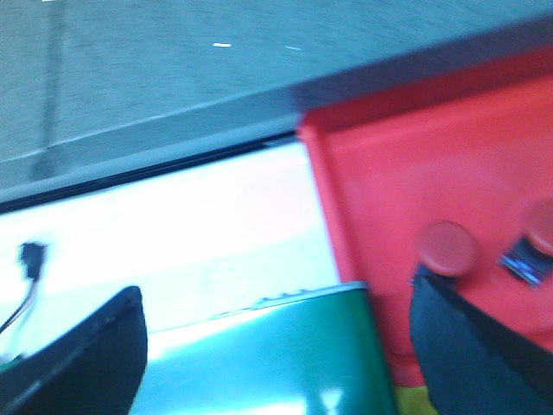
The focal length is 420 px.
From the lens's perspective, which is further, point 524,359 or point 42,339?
point 42,339

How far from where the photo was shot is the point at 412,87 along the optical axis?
37.7 cm

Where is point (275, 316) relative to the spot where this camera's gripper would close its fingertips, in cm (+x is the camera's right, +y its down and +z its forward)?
(-0.2, 4.8, 17.4)

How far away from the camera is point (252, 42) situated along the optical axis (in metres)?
0.37

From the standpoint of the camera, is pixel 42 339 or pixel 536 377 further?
pixel 42 339

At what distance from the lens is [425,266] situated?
295mm

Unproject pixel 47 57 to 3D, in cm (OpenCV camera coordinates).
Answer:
(-21.8, -13.5, 41.5)

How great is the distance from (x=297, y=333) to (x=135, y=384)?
19.0 cm

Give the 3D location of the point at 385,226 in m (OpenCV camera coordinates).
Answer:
(0.098, 0.025, 0.371)

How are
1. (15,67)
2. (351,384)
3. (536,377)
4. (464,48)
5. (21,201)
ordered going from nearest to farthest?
(536,377)
(351,384)
(464,48)
(15,67)
(21,201)

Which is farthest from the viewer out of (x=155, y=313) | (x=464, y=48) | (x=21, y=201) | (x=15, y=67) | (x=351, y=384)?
(x=21, y=201)

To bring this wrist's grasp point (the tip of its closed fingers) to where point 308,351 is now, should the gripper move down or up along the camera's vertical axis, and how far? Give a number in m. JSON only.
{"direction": "down", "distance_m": 0.068}

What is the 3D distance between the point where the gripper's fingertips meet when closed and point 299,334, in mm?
177

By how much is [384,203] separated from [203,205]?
6.80 inches

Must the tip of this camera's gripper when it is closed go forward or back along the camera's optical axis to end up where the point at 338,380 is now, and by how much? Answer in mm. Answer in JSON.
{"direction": "forward", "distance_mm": 151}

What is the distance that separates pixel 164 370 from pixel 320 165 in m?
0.20

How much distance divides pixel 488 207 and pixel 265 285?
0.20 meters

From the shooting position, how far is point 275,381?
274 millimetres

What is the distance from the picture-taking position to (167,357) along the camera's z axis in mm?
294

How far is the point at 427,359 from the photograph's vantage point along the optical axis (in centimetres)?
10.5

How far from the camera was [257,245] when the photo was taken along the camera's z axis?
0.39 m

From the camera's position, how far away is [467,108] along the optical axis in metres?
0.40

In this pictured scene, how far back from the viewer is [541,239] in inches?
10.68

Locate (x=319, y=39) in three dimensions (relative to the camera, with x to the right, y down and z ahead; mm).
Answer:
(38, -131, 355)

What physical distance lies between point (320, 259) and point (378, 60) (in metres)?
0.17

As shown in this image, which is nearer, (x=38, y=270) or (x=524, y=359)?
(x=524, y=359)

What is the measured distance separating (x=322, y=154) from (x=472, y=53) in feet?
0.47
